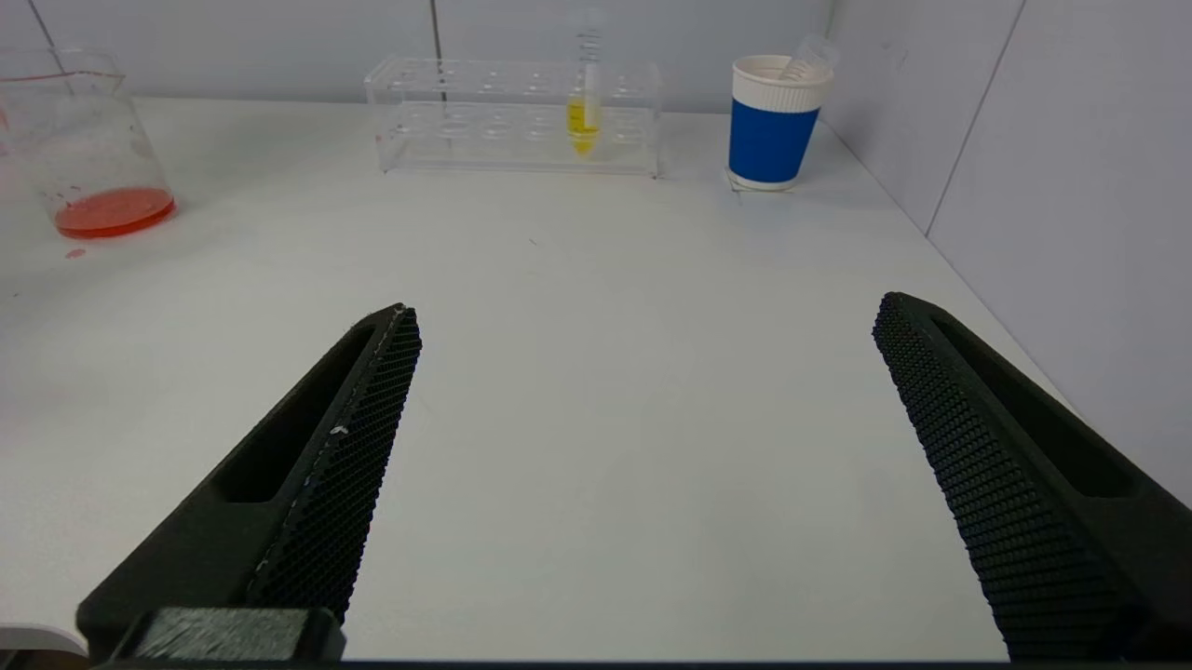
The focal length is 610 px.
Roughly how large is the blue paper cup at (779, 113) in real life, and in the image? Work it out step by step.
Actual span ≈ 11.2 cm
Opposite edges: (774, 190), (784, 56)
Span in the image = √((784 − 774)² + (190 − 56)²) = 134 px
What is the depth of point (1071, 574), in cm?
7.2
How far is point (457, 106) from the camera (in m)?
0.62
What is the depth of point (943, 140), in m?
0.43
